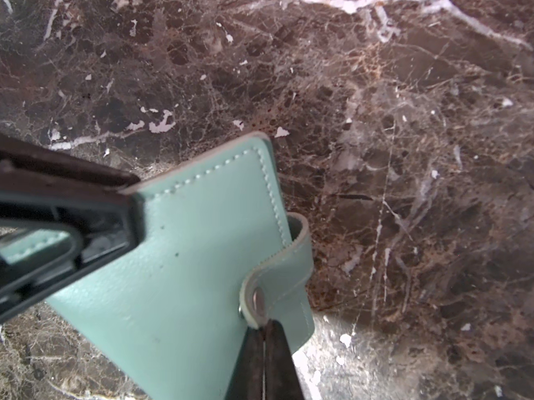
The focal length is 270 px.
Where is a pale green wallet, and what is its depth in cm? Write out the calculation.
Location: (222, 244)
Edges: (105, 354), (284, 210)
Span in the image = sqrt((284 - 105)^2 + (354 - 210)^2) = 230 px
Actual span: about 7.0 cm
Depth = focal length * actual span / span in the image = 270 * 7.0 / 230 = 8.2 cm
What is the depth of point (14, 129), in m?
0.233
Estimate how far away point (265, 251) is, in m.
0.091
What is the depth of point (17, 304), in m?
0.067
